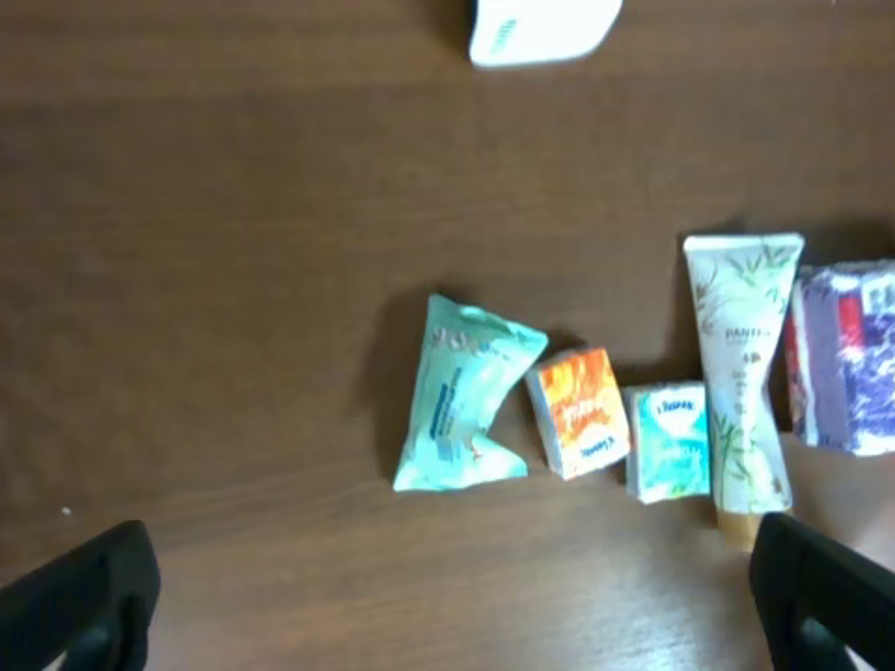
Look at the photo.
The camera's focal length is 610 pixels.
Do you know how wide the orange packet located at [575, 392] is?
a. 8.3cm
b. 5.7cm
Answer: b.
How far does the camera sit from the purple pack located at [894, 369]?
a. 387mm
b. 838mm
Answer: a.
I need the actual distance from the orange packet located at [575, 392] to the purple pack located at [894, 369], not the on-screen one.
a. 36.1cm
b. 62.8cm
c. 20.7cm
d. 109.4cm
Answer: c.
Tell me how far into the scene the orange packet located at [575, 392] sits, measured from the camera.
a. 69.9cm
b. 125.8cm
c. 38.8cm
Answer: c.
